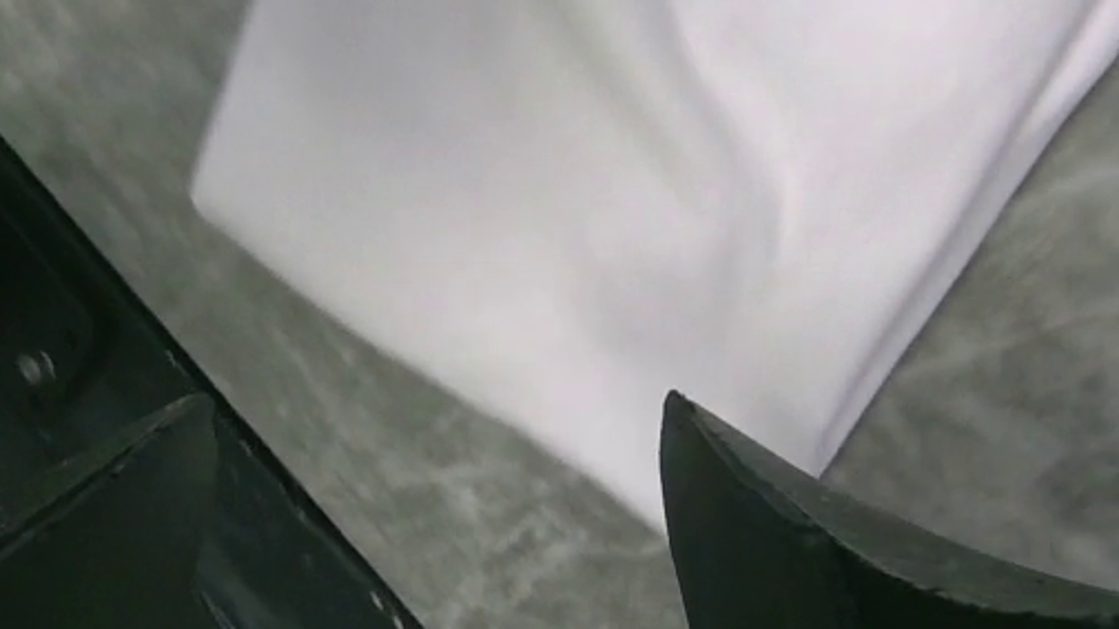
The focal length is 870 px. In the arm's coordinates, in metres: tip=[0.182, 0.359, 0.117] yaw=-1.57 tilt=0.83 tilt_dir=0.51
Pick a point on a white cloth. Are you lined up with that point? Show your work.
White cloth: at (637, 91)
Spot straight below the gripper: (610, 327)
Gap right in the image ≈ 0.006 m
Gap up in the image ≈ 0.059 m
Image right, in the arm's axes = (cos(yaw), sin(yaw)) = (cos(-1.57), sin(-1.57)) = (0.001, -1.000)
Image up, in the arm's axes = (-sin(yaw), cos(yaw)) = (1.000, 0.001)
Move = gap right × image right + gap up × image up = 0.006 × (0.001, -1.000) + 0.059 × (1.000, 0.001) = (0.059, -0.006) m
New position = tip + move = (0.182, 0.359) + (0.059, -0.006) = (0.241, 0.353) m
Distance to move = √(0.059² + (-0.006)²) = 0.059 m
Lined up (within 0.02 m)? 0.059 ≥ 0.02, so no
